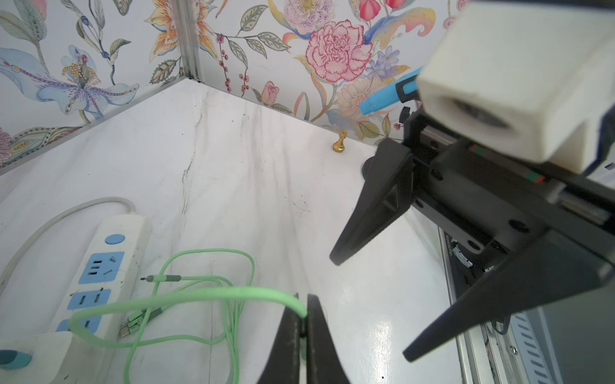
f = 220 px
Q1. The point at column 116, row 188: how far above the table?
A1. 0.000 metres.

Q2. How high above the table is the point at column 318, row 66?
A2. 0.109 metres.

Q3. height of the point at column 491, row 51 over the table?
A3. 0.301 metres.

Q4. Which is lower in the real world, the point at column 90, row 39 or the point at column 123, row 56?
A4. The point at column 123, row 56.

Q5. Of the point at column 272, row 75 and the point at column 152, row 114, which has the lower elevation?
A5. The point at column 152, row 114.

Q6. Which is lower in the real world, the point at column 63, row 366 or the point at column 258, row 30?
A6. The point at column 63, row 366.

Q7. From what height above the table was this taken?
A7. 0.309 metres.

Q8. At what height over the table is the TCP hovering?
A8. 0.207 metres.

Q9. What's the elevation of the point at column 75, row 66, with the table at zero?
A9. 0.080 metres.

